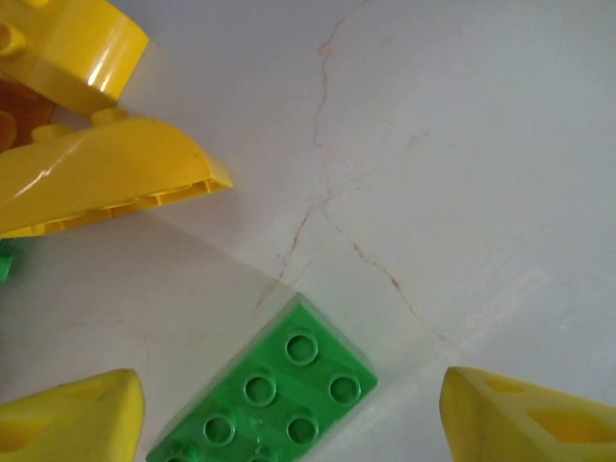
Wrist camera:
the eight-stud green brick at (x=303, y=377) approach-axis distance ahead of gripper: 0.6 inches
